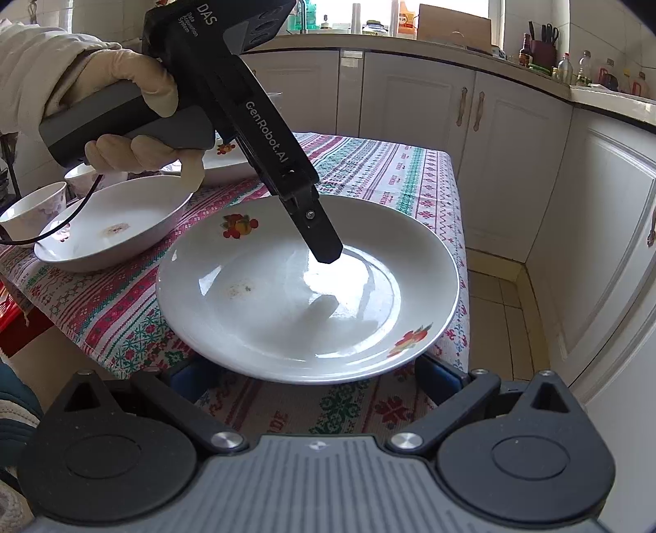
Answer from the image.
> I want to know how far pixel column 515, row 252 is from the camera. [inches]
Roughly 41.6 in
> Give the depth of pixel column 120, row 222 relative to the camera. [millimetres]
Roughly 283 mm
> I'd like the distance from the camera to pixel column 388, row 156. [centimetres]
Roughly 48.5 cm
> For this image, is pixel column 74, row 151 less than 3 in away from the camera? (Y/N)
N
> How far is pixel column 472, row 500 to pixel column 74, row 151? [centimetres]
Roughly 24.6 cm
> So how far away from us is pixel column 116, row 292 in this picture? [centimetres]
Roughly 19.8 cm
